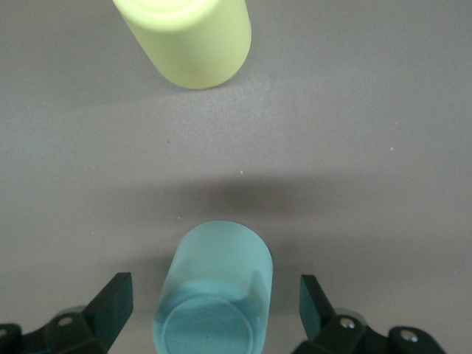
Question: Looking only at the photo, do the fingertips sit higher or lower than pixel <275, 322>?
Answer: higher

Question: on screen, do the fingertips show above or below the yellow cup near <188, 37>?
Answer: below

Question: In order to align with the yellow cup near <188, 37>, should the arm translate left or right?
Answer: left

